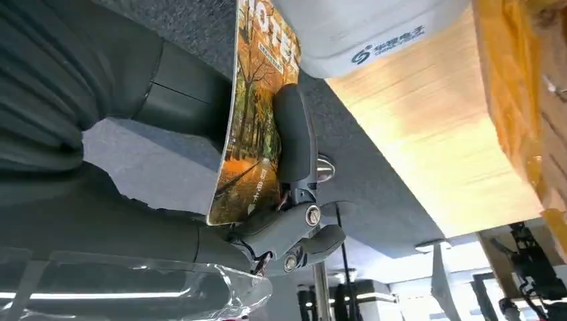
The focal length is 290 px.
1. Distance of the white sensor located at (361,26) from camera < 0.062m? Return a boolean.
False
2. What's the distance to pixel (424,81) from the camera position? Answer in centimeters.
20.8cm from the camera.
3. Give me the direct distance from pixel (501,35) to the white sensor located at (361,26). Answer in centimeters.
That's roughly 6.4cm.
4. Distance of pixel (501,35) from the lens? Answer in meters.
Its depth is about 0.132m.
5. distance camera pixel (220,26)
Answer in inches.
Maybe 38.1in.
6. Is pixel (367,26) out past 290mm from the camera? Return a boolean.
False
